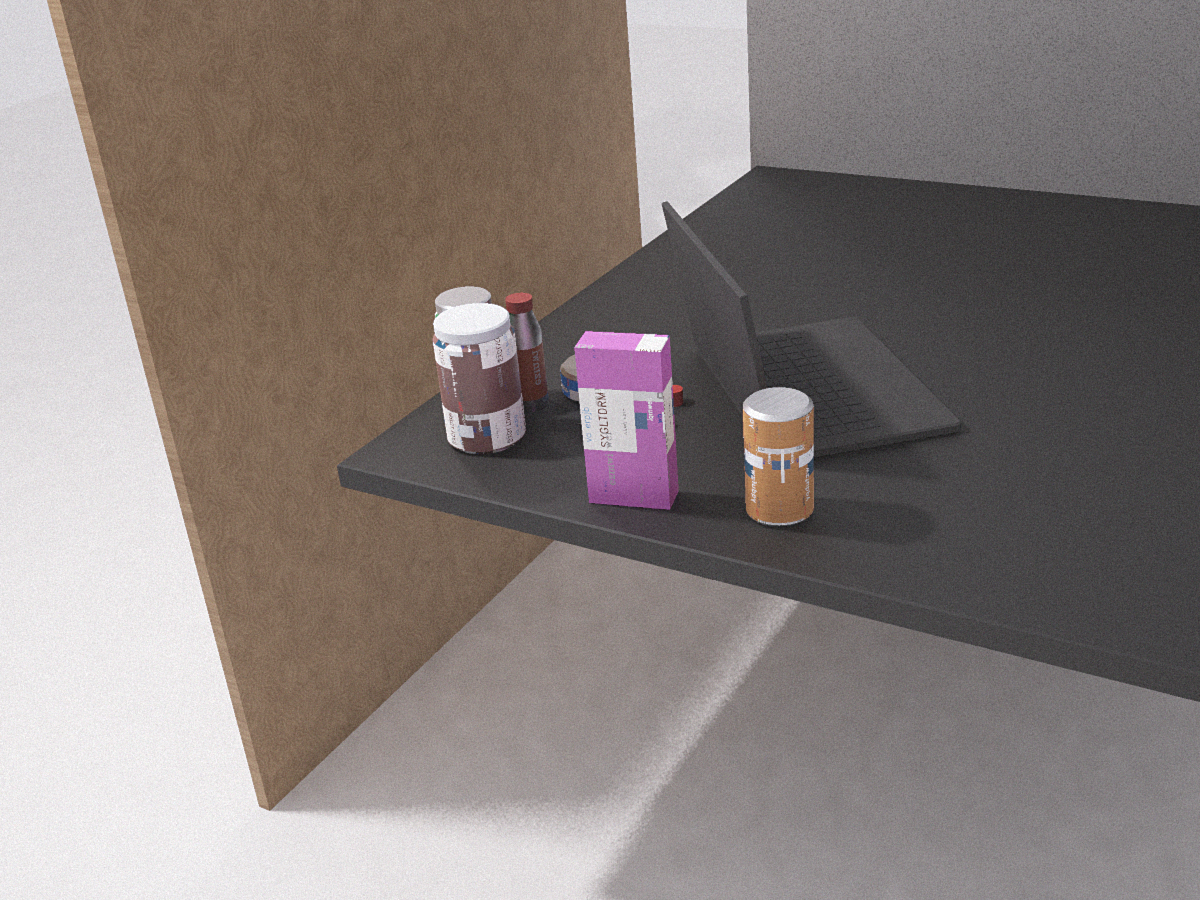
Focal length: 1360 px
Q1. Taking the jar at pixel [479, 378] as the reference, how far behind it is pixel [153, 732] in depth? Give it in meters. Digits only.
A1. 0.62

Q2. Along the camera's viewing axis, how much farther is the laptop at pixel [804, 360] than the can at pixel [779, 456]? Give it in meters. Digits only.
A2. 0.33

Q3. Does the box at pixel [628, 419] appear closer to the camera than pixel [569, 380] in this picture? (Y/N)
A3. Y

